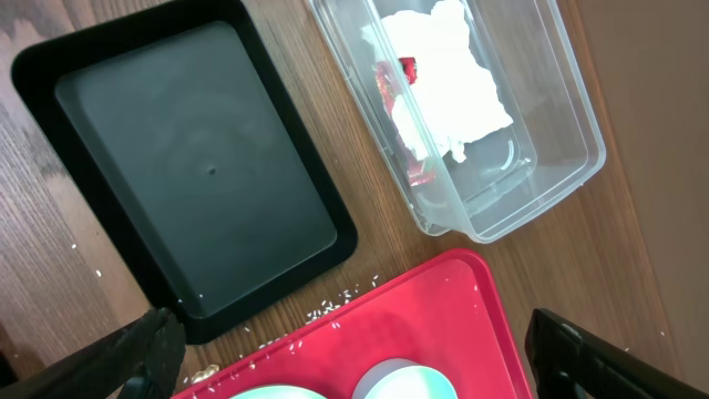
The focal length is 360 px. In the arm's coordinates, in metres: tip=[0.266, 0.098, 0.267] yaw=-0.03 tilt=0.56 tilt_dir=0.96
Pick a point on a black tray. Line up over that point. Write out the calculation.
Black tray: at (153, 93)
Going straight down, the gripper lands at: (263, 234)
Error right in the picture ≈ -0.101 m
Error up in the picture ≈ 0.131 m
Picture right, in the arm's axes = (cos(yaw), sin(yaw)) = (cos(-0.03), sin(-0.03)) = (1.000, -0.030)
Picture up, in the arm's axes = (-sin(yaw), cos(yaw)) = (0.030, 1.000)
Move = error right × picture right + error up × picture up = -0.101 × (1.000, -0.030) + 0.131 × (0.030, 1.000) = (-0.097, 0.134) m
New position = tip + move = (0.266, 0.098) + (-0.097, 0.134) = (0.169, 0.232) m
Distance to move = √((-0.097)² + 0.134²) = 0.165 m
Already lined up (within 0.02 m)? 0.165 ≥ 0.02, so no
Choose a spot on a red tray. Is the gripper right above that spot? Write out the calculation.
Red tray: at (429, 320)
Going straight down, the gripper lands at: (263, 234)
Error right in the picture ≈ 0.188 m
Error up in the picture ≈ -0.106 m
Picture right, in the arm's axes = (cos(yaw), sin(yaw)) = (cos(-0.03), sin(-0.03)) = (1.000, -0.030)
Picture up, in the arm's axes = (-sin(yaw), cos(yaw)) = (0.030, 1.000)
Move = error right × picture right + error up × picture up = 0.188 × (1.000, -0.030) + (-0.106) × (0.030, 1.000) = (0.185, -0.112) m
New position = tip + move = (0.266, 0.098) + (0.185, -0.112) = (0.451, -0.014) m
Distance to move = √(0.185² + (-0.112)²) = 0.216 m
Lined up (within 0.02 m)? 0.216 ≥ 0.02, so no
